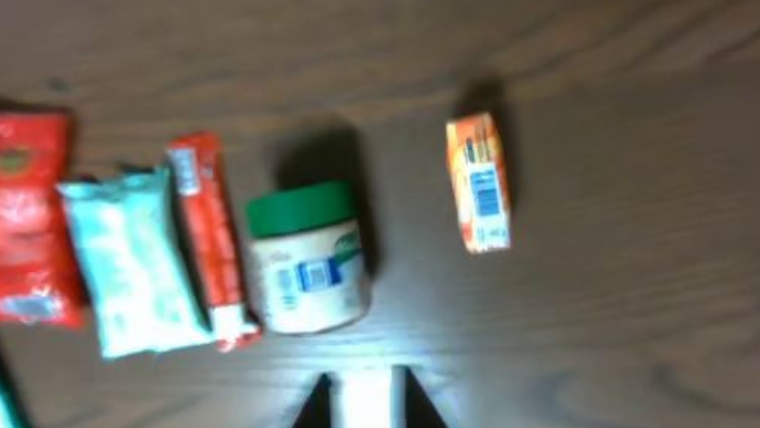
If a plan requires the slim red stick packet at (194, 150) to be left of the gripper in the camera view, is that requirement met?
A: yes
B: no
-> A
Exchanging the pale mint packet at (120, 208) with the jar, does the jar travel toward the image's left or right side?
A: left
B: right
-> A
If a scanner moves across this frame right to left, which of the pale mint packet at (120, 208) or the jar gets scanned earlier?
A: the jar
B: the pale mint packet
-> A
